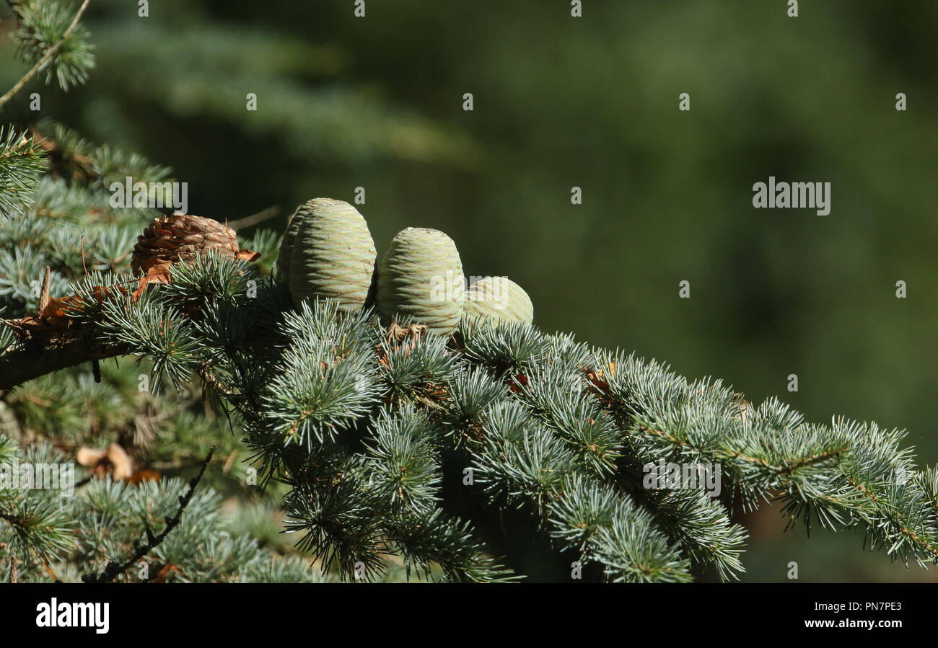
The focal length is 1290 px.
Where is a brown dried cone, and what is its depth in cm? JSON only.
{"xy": [182, 243], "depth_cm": 64.7}
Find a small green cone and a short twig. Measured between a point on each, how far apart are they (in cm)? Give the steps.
Small green cone: pixel (332, 254), depth ≈ 61.0 cm
Short twig: pixel (149, 534), depth ≈ 61.3 cm
Gap across the image ≈ 15.9 cm
Depth gap = 61.3 − 61.0 = 0.3 cm
Straight-line distance = √(gap across the image² + depth gap²) = √(15.9² + 0.3²) = 15.9 cm
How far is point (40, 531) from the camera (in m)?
0.650
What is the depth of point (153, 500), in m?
0.743
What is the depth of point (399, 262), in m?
0.619
